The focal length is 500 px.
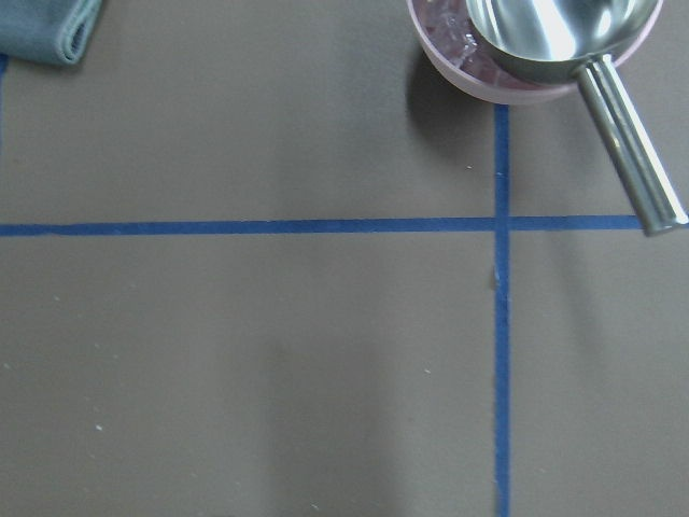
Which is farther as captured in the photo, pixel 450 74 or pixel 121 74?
pixel 121 74

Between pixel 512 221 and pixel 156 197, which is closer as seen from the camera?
pixel 512 221

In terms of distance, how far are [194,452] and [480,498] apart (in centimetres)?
20.8

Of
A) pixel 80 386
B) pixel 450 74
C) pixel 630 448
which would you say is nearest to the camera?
pixel 450 74

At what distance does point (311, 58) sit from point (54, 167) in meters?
0.223

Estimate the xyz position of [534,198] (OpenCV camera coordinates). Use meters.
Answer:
(0.134, -0.041, 0.353)

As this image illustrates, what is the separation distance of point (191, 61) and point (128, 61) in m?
0.053

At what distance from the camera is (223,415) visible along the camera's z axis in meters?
0.368

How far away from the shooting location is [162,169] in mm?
388

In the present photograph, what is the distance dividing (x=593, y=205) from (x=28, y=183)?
0.433 metres

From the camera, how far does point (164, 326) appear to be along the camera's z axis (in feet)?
1.242

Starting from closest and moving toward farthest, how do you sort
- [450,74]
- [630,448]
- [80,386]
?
[450,74] → [630,448] → [80,386]

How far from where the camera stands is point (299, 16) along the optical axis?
38.4 cm

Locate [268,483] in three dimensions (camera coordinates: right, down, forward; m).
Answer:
(-0.056, 0.164, 0.360)

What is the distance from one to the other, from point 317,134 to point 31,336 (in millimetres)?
274

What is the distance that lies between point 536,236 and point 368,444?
7.45 inches

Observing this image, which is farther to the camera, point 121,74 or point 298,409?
point 121,74

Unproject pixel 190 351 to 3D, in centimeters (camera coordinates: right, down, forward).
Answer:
(-11.7, 7.1, 37.5)

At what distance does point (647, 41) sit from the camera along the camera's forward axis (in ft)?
1.155

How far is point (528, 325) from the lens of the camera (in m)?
0.347

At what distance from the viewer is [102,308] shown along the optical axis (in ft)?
1.265

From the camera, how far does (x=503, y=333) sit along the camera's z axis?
1.143ft

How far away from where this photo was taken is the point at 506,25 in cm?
27.8
